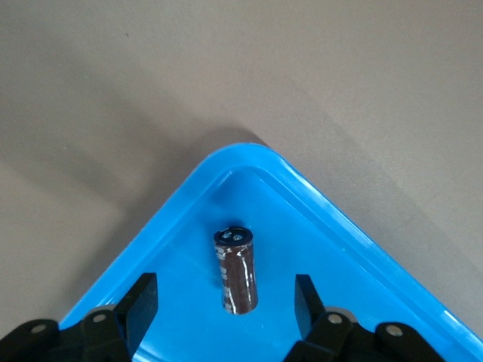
Input: What's the approach-axis offset to the electrolytic capacitor from the fingertips?
Output: 4.2 cm
Input: How far must the arm move sideways so the gripper is aligned with the electrolytic capacitor?
Output: 0.5 cm right
